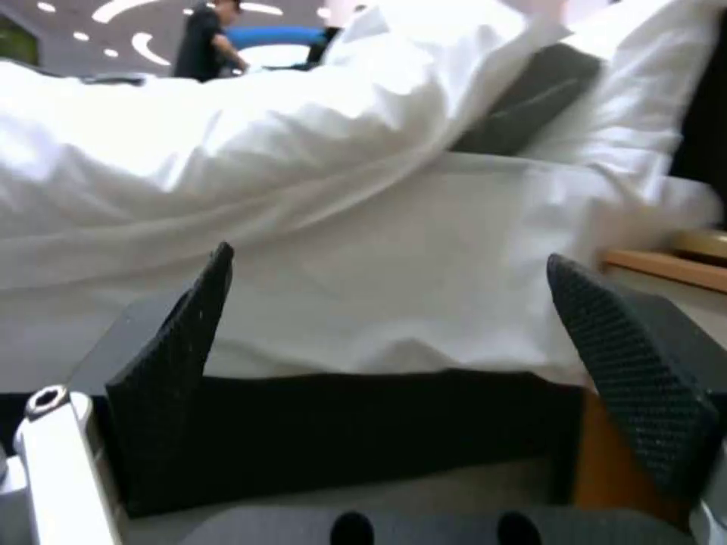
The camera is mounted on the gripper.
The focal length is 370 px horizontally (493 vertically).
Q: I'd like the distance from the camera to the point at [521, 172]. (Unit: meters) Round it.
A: Approximately 0.48 meters
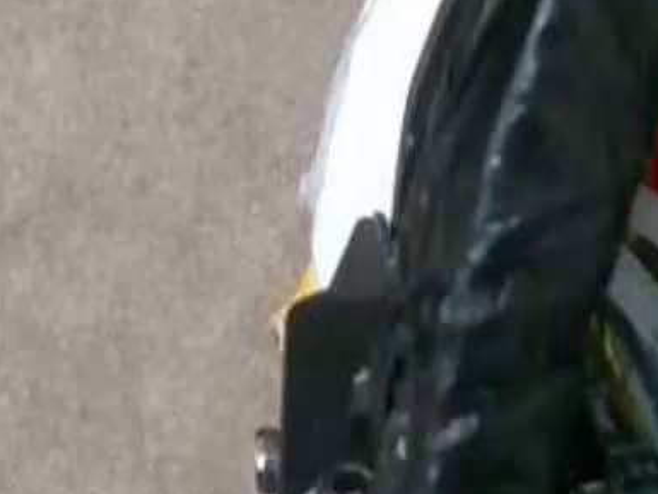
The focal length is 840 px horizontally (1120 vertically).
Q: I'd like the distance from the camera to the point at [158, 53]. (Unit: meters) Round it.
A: Approximately 0.44 meters
